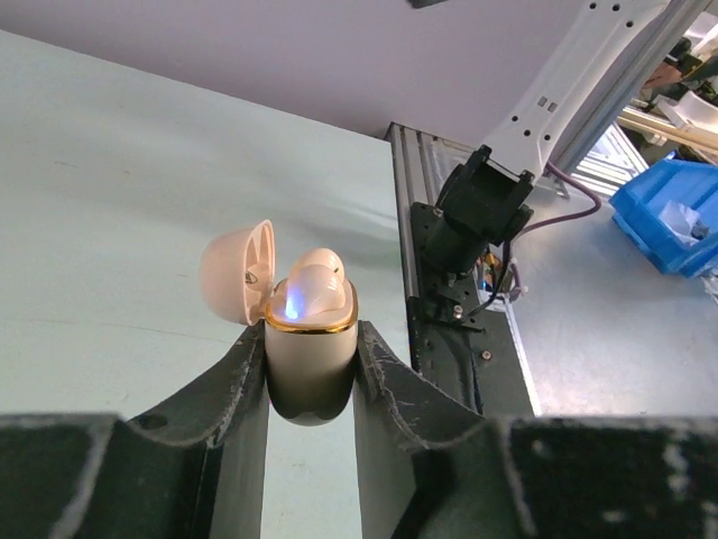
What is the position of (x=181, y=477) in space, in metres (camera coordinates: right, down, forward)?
(-0.020, 0.023, 0.052)

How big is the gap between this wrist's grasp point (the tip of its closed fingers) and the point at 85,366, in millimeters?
295

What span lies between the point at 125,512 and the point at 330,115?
794mm

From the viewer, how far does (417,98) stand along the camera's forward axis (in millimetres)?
775

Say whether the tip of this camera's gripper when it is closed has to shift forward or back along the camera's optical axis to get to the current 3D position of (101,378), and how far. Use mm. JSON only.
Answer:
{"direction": "forward", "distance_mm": 209}

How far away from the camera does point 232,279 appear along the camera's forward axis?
11.1cm

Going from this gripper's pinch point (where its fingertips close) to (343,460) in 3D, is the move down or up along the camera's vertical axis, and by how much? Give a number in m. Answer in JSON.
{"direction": "down", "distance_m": 0.133}

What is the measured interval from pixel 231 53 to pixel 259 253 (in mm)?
683

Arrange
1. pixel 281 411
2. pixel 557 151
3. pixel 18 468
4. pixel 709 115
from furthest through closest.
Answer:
pixel 709 115 → pixel 557 151 → pixel 281 411 → pixel 18 468

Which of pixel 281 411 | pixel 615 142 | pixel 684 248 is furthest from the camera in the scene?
pixel 615 142

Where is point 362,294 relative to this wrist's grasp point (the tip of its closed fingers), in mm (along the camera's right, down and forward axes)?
(17, 8, 369)

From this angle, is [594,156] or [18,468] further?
[594,156]

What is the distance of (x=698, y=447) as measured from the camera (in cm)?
3.4

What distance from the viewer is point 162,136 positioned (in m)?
0.58

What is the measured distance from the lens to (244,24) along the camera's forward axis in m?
0.68

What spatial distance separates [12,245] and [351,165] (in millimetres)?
426

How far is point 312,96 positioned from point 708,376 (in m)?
0.66

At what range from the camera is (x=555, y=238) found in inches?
28.65

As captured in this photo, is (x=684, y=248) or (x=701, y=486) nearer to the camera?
(x=701, y=486)

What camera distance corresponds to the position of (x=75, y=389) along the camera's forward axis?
34.5 centimetres

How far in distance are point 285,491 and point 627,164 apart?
99.0 cm

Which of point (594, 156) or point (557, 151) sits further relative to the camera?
point (594, 156)

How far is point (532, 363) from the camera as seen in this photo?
532 millimetres

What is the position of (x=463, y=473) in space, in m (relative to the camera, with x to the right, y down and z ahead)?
(0.009, 0.019, 0.045)

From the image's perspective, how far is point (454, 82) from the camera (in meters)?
0.76

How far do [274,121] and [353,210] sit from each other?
198mm

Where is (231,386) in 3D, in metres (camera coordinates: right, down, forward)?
(-0.024, 0.022, 0.091)
